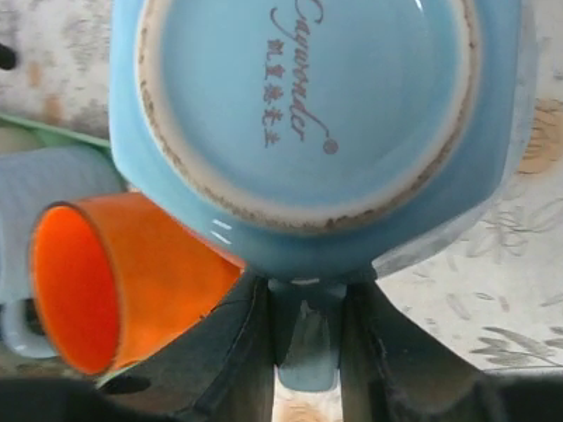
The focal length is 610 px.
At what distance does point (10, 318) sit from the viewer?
38.8 cm

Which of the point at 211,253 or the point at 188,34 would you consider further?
the point at 211,253

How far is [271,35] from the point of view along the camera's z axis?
91mm

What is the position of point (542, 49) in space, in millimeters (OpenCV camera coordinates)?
(97, -60, 219)

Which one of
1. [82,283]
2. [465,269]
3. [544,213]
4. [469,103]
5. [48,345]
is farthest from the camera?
[48,345]

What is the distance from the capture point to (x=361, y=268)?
0.332ft

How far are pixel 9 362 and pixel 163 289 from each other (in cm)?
17.0

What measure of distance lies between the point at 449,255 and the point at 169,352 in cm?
19.3

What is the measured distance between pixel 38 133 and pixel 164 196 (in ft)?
1.409

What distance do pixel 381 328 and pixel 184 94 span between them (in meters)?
0.047

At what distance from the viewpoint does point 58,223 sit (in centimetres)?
32.2

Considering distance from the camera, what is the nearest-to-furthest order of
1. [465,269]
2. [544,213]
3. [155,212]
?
[544,213]
[465,269]
[155,212]

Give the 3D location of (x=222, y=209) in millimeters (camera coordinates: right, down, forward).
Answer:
(-9, 0, 95)

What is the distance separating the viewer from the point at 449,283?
0.263 m

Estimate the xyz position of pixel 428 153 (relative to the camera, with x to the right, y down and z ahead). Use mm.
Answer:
(22, -9, 91)

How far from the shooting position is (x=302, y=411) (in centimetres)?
34.0

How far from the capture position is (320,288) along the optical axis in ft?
0.373

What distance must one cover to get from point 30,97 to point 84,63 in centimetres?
8.9

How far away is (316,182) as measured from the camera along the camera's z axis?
94mm

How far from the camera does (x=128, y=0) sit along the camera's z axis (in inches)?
3.61

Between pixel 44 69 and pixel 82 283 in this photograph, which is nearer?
pixel 82 283

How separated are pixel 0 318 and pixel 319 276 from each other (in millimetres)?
382

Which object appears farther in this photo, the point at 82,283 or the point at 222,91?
the point at 82,283
